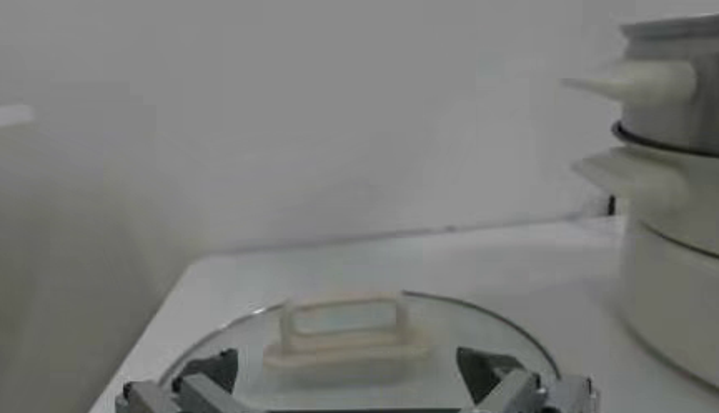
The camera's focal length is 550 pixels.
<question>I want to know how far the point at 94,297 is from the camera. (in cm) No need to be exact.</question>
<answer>69 centimeters</answer>
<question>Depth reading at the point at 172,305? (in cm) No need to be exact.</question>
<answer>54 centimeters</answer>
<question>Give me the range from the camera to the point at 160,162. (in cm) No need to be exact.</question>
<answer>65 centimeters</answer>
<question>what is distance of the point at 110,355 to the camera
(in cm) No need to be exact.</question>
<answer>71 centimeters</answer>
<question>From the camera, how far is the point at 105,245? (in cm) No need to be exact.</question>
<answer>67 centimeters</answer>
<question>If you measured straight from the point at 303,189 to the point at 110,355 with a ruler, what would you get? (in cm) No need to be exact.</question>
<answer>35 centimeters</answer>
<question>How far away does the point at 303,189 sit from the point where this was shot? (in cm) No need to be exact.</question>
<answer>67 centimeters</answer>
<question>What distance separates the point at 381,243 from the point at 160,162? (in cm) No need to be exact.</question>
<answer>28 centimeters</answer>
